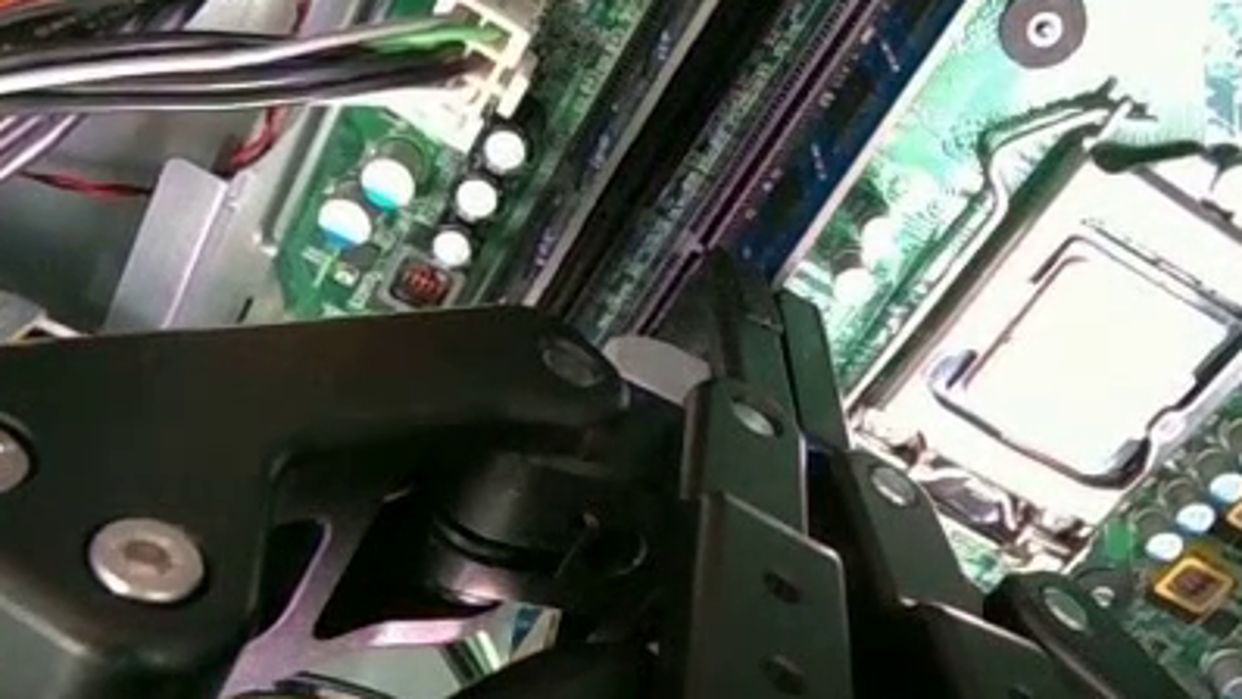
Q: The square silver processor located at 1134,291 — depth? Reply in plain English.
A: From where the picture was taken, the square silver processor located at 1134,291 is about 7.4 in away.
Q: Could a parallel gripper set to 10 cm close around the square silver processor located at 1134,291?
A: Yes.
